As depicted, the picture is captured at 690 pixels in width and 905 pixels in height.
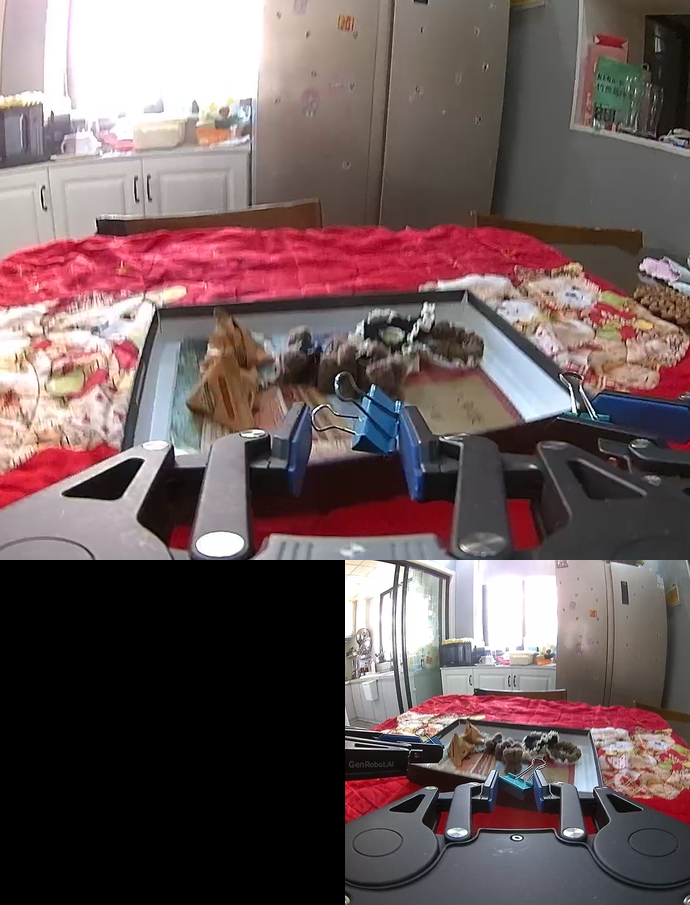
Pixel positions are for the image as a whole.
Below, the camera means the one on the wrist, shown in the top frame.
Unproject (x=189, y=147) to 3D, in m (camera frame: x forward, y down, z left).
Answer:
(1.809, -0.578, 0.673)

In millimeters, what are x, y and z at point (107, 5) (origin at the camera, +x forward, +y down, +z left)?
(1772, -1440, 1225)

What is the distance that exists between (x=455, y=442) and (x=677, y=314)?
65.9 centimetres

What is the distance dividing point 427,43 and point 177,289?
134.0 centimetres

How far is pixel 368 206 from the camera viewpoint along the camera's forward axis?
1603 mm

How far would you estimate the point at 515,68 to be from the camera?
155.3 centimetres

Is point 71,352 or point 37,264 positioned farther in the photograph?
point 37,264

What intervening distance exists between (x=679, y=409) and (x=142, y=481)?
0.195m

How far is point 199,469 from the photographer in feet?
0.295

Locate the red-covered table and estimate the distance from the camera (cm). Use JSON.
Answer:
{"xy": [250, 261], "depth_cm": 60.0}

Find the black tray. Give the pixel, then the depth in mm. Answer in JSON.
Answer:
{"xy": [516, 369], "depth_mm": 371}

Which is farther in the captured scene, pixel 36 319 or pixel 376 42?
pixel 376 42

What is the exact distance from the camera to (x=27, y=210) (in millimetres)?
1625

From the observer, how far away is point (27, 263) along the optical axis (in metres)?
0.557

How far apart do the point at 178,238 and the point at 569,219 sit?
4.043 feet

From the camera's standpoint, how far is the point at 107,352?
38.0 cm

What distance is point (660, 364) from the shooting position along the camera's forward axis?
406 millimetres

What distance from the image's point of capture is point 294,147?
1481 millimetres

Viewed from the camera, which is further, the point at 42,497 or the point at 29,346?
the point at 29,346
